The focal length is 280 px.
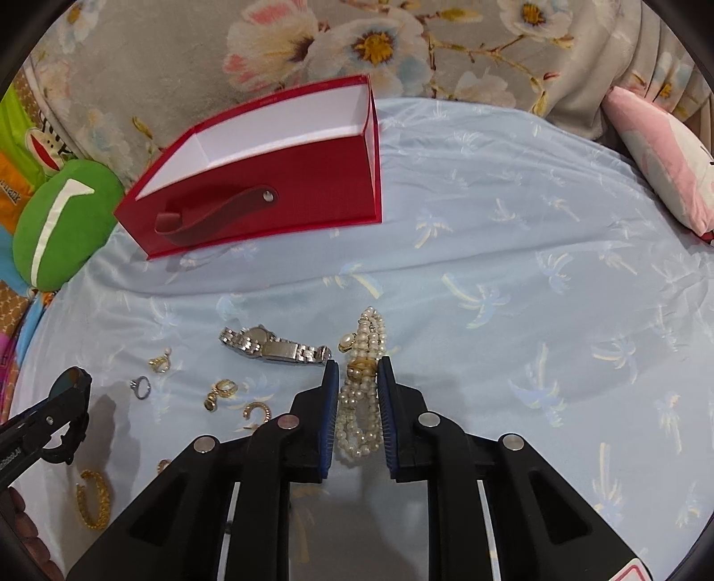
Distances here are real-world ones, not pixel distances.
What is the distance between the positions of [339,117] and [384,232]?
0.27m

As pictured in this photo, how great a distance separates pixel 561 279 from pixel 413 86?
0.43 meters

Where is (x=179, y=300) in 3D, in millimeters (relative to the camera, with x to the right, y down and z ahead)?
(-160, 0, 211)

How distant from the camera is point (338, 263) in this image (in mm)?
227

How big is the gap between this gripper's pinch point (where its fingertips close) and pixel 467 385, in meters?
0.07

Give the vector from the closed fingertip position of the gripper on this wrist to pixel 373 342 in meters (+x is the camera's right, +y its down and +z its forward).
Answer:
(0.006, -0.016, 0.002)

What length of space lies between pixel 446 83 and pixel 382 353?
1.689ft

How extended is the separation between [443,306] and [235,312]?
15.4cm

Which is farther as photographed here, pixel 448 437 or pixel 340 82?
pixel 340 82

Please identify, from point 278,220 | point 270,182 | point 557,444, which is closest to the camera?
point 557,444

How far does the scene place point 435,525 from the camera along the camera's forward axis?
43mm

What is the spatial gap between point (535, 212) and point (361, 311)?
217 mm

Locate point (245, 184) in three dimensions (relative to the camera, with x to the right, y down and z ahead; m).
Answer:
(-0.101, -0.104, 0.219)

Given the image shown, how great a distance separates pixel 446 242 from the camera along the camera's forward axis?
224 mm

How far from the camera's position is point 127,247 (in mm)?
341

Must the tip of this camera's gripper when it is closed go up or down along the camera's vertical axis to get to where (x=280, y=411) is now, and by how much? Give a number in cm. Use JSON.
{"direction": "down", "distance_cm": 3.0}

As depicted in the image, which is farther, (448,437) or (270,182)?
(270,182)

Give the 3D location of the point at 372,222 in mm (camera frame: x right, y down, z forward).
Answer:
(14, -73, 256)

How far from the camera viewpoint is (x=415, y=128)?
351mm

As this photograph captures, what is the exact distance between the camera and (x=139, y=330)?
21.1 centimetres

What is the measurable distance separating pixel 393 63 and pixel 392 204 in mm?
317

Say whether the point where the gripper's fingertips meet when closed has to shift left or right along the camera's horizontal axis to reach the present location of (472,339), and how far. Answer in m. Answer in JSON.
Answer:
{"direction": "right", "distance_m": 0.071}

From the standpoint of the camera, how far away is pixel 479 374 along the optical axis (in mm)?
148

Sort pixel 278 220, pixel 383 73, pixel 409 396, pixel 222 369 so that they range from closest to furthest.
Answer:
pixel 409 396 < pixel 222 369 < pixel 278 220 < pixel 383 73

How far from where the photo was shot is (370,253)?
8.98 inches

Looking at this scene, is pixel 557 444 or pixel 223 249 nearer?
pixel 557 444

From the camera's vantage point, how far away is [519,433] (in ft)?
0.40
